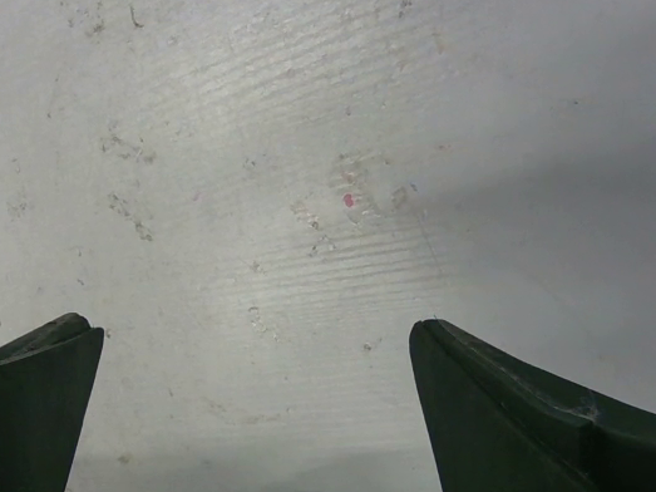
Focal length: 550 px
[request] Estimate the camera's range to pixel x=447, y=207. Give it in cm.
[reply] About 21.9 cm
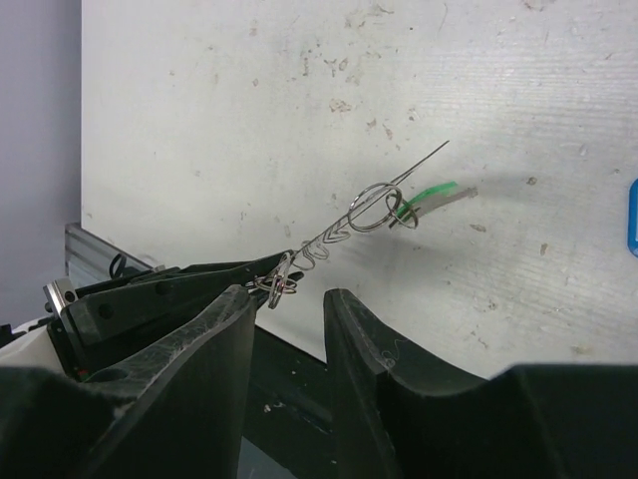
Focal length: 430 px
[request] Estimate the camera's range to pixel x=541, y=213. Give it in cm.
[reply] About 27.8 cm
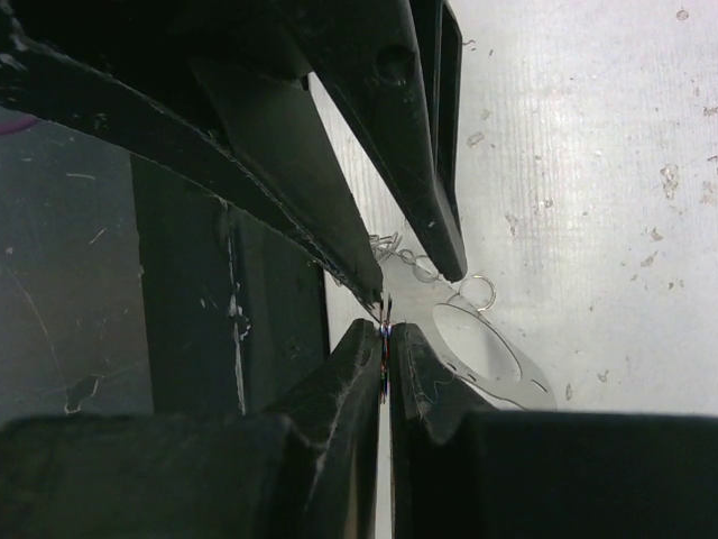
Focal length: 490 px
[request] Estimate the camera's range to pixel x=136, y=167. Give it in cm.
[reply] About 36.4 cm
